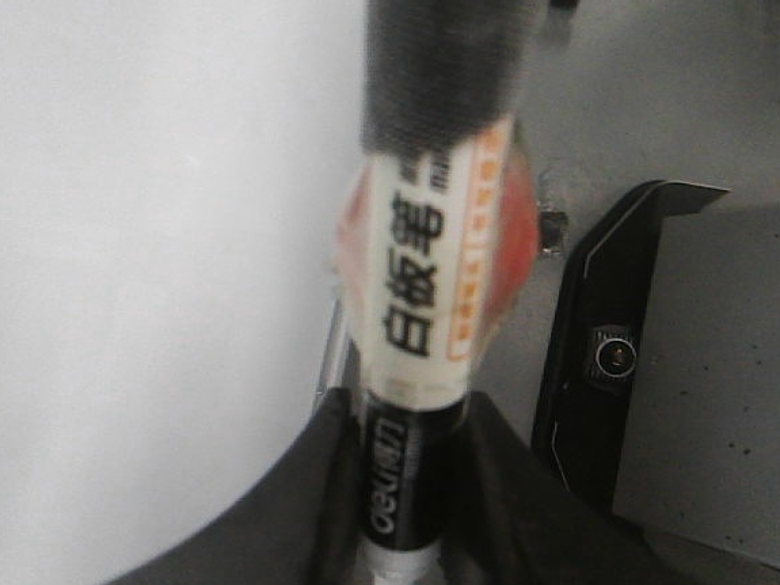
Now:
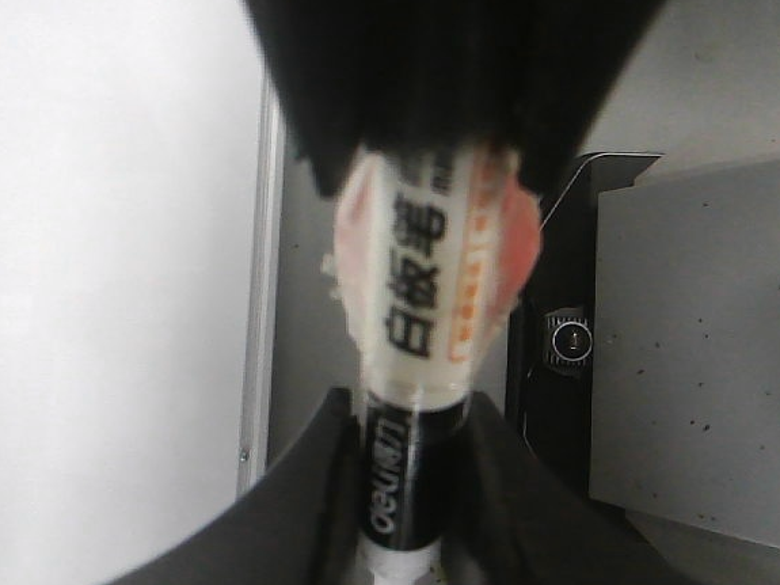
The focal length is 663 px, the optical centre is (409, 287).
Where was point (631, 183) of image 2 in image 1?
[697, 211]
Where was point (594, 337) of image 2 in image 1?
[639, 355]
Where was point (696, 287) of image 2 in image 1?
[754, 313]
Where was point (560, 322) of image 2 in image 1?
[606, 337]
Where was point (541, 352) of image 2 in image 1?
[582, 365]
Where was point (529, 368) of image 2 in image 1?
[568, 380]
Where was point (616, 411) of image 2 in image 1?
[652, 430]
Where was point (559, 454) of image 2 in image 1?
[586, 467]
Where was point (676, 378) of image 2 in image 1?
[720, 401]
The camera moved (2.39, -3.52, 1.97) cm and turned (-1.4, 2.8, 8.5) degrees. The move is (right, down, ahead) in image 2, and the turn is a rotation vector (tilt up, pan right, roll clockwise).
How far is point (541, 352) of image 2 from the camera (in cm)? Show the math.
Same point in image 1: (582, 365)
Lens distortion: small
Corrected for the turn = (582, 365) rotated by (1.4, -2.8, -8.5) degrees = (556, 324)
Shift in y = 324 − 352 = -28 px
Pixels from centre = 324 − 287 = 37 px
Depth = (focal length × move down − pixels from centre × move ahead) ÷ shift = (663 × (-3.52) − 37 × 1.97) ÷ (-28) = (-2333.76 − 72.89) ÷ (-28) = -2406.65 ÷ (-28) = 86.0 cm
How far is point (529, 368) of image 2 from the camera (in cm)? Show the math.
Same point in image 1: (568, 380)
Lens distortion: small
Corrected for the turn = (568, 380) rotated by (1.4, -2.8, -8.5) degrees = (544, 341)
Shift in y = 341 − 368 = -27 px
Pixels from centre = 341 − 287 = 54 px
Depth = (focal length × move down − pixels from centre × move ahead) ÷ shift = (663 × (-3.52) − 54 × 1.97) ÷ (-27) = (-2333.76 − 106.38) ÷ (-27) = -2440.14 ÷ (-27) = 90.4 cm
